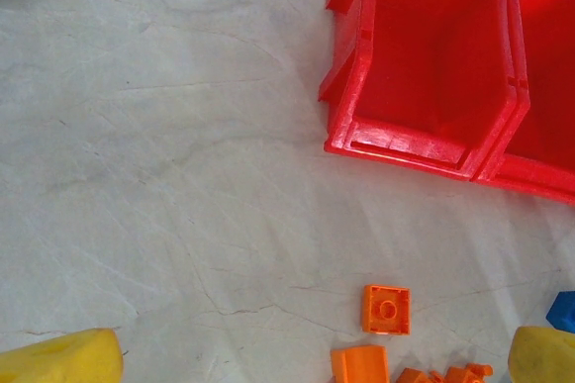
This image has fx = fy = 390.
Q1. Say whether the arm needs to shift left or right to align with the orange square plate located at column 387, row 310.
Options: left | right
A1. right

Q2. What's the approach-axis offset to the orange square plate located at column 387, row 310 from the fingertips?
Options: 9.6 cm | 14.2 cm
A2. 14.2 cm

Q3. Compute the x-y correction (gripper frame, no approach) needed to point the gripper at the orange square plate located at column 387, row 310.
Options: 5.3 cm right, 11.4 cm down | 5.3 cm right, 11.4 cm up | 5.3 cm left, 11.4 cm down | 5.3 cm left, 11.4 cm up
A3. 5.3 cm right, 11.4 cm down

